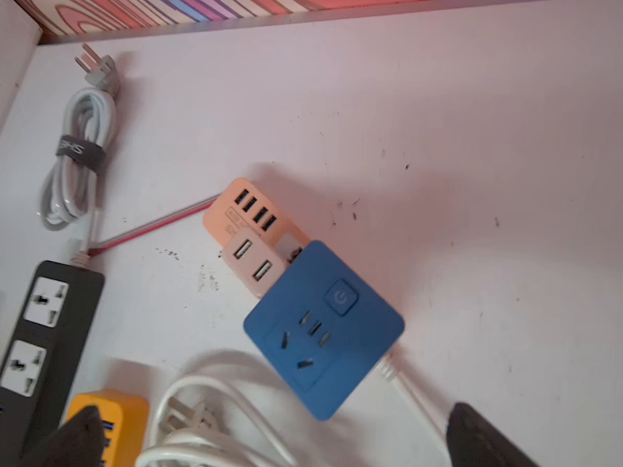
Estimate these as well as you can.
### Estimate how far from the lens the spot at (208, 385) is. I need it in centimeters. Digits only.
26.3

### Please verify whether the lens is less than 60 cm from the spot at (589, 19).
yep

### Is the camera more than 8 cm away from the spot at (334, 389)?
yep

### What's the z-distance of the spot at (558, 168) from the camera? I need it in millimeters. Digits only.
267

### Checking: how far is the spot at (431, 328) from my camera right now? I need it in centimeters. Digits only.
25.1

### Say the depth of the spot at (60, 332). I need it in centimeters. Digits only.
27.0

